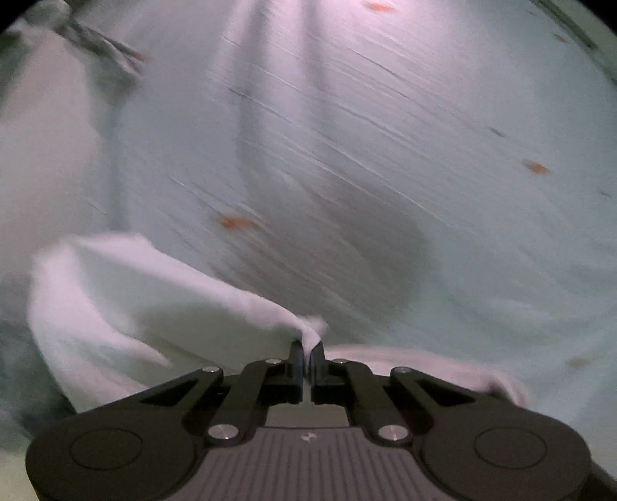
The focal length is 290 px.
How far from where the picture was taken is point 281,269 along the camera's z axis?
543 millimetres

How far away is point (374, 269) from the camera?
493 mm

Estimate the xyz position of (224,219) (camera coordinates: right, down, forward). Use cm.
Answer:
(-16.1, -11.9, 54.3)

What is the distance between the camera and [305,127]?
0.487m

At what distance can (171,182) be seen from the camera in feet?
1.756

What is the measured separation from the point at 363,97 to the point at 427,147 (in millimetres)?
149

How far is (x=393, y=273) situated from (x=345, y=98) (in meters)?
0.335

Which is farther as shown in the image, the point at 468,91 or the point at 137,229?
the point at 137,229

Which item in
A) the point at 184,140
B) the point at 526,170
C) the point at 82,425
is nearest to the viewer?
the point at 82,425

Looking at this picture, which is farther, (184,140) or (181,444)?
(184,140)

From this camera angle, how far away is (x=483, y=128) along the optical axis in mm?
399

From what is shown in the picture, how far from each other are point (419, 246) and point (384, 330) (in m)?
0.160

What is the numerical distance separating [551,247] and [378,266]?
0.342 m

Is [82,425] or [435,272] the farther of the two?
[435,272]

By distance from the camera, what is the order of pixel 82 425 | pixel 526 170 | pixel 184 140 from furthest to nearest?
pixel 184 140, pixel 526 170, pixel 82 425

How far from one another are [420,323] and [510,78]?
52.9 centimetres

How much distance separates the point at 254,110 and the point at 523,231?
556mm

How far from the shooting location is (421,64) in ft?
1.336

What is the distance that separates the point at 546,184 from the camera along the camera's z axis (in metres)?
0.375

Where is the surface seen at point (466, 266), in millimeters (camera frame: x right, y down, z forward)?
(274, -24, 445)

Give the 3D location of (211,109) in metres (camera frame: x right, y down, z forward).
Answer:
(-0.195, -0.349, 0.496)

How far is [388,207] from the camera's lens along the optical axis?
18.59 inches

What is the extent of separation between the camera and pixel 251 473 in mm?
47
